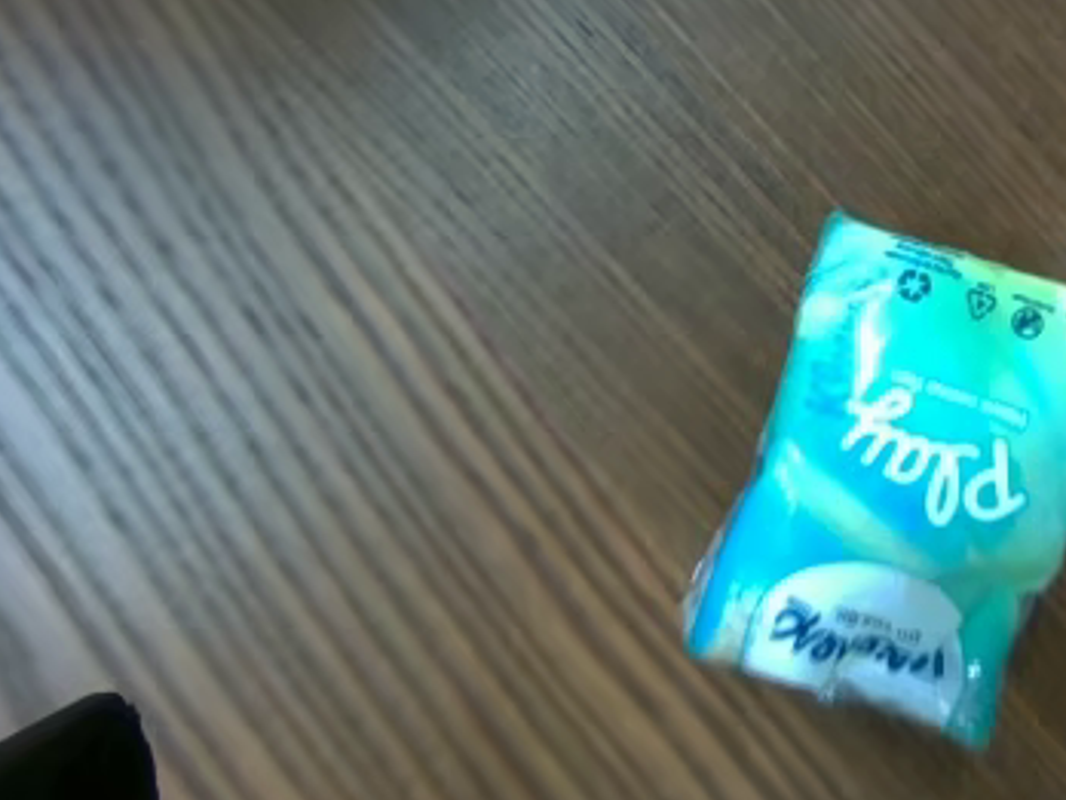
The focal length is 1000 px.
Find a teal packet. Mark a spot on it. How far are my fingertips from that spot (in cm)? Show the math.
Where the fingertips would meet: pixel (638, 749), depth ≈ 9.5 cm
Teal packet: pixel (969, 366), depth ≈ 14.0 cm
Forward = object depth - fingertip depth = 14.0 - 9.5 = 4.5 cm
Right of the fingertips ≈ 4.6 cm
Down from the fingertips ≈ -3.8 cm
Distance = √(forward² + right² + down²) = √(4.5² + 4.6² + (-3.8)²) = 7.5 cm
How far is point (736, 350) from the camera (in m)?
0.178
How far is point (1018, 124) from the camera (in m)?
0.172
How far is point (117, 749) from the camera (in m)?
0.091
